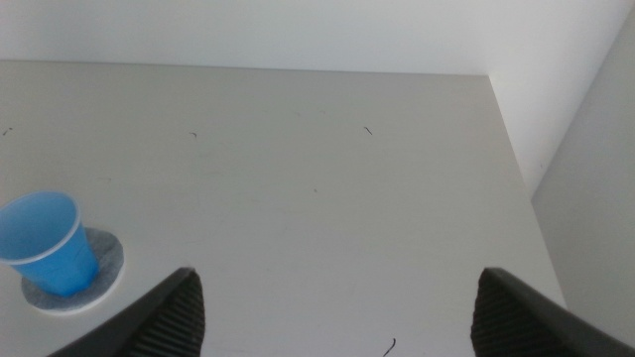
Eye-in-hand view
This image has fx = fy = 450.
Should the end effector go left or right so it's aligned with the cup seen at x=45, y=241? Left.
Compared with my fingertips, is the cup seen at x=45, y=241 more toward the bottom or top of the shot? Top.
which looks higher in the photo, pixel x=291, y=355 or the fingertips The fingertips.
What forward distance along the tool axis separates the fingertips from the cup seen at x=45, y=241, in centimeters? 22.9 cm.
